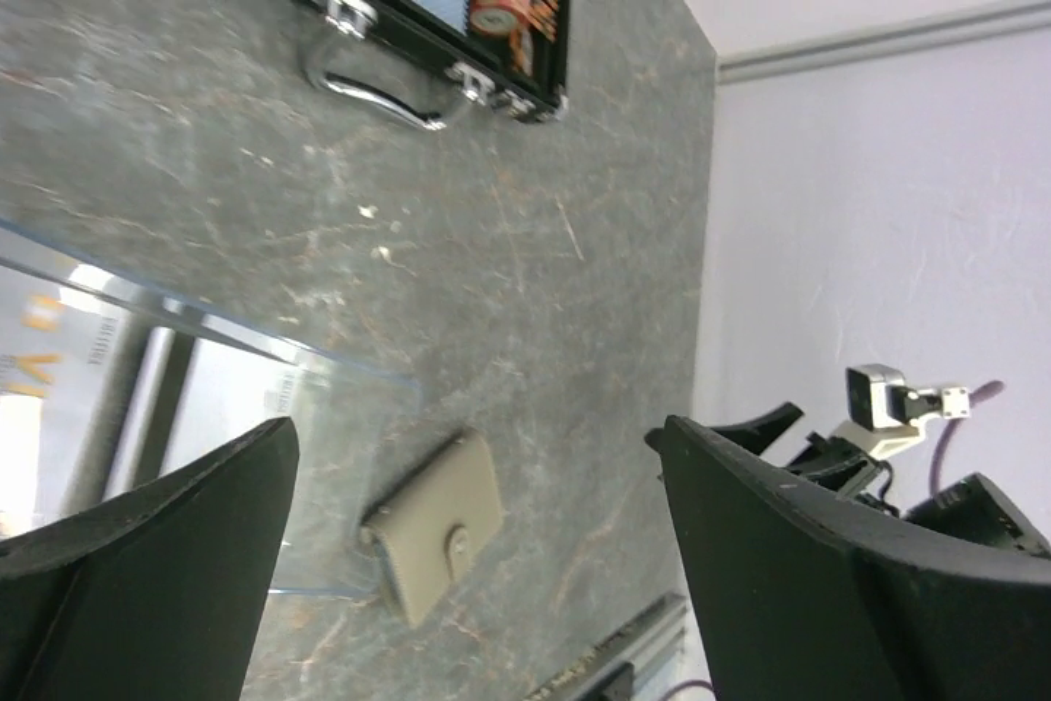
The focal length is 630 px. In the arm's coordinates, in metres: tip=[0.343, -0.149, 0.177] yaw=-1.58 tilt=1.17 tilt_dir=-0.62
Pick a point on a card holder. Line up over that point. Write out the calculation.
Card holder: pixel (431, 529)
Going straight down, the gripper lands at: (145, 394)
Offset right in the picture ≈ 0.162 m
Offset up in the picture ≈ -0.092 m
Picture right, in the arm's axes = (cos(yaw), sin(yaw)) = (cos(-1.58), sin(-1.58)) = (-0.009, -1.000)
Picture up, in the arm's axes = (-sin(yaw), cos(yaw)) = (1.000, -0.009)
Move = offset right × picture right + offset up × picture up = 0.162 × (-0.009, -1.000) + (-0.092) × (1.000, -0.009) = (-0.093, -0.161) m
New position = tip + move = (0.343, -0.149) + (-0.093, -0.161) = (0.250, -0.310) m
Length of the move = √((-0.093)² + (-0.161)²) = 0.186 m
Lined up before the move (within 0.02 m)? 0.186 ≥ 0.02, so no
